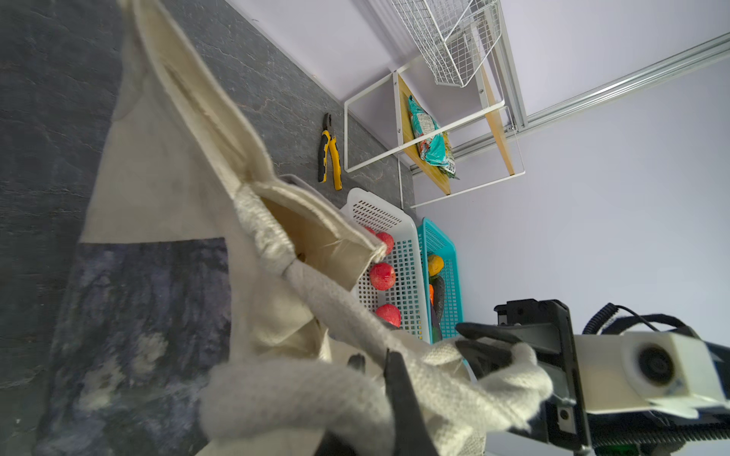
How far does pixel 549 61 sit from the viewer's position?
630 millimetres

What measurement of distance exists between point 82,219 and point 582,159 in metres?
1.036

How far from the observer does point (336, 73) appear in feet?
2.099

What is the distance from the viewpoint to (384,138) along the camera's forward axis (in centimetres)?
85.3

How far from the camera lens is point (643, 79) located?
676mm

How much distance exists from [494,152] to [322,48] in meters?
0.632

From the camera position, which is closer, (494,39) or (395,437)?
(395,437)

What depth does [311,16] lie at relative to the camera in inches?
20.52

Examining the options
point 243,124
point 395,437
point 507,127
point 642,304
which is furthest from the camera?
point 507,127

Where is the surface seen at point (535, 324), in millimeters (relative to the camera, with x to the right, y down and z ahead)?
(133, 75, 205)

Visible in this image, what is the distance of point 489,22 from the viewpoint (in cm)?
51.7

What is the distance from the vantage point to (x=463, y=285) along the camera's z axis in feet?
2.800

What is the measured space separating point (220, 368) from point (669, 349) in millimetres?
229

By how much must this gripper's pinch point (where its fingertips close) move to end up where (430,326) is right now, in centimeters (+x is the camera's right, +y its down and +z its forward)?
(14.1, 16.8, 49.5)

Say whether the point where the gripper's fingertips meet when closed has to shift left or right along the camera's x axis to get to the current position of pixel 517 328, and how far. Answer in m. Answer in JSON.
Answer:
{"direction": "right", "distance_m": 0.114}

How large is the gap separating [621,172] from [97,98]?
41.51 inches

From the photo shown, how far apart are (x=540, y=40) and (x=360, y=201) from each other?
53.7cm

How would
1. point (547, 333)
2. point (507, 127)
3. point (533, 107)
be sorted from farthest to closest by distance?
point (507, 127)
point (533, 107)
point (547, 333)

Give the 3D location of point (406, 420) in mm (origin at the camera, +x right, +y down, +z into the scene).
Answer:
(9, 47, 66)

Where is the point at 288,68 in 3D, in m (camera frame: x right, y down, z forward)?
(-0.174, -0.314, 0.551)

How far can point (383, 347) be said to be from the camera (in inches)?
3.71

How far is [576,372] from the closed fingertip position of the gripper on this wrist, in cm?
19.1

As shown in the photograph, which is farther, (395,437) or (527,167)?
(527,167)

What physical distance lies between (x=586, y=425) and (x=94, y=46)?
0.580 m

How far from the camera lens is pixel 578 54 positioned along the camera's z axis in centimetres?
61.8

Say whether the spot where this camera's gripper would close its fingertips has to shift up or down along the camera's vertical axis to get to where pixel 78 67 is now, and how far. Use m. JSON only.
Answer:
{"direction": "up", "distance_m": 0.210}

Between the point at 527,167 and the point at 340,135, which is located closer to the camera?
the point at 340,135
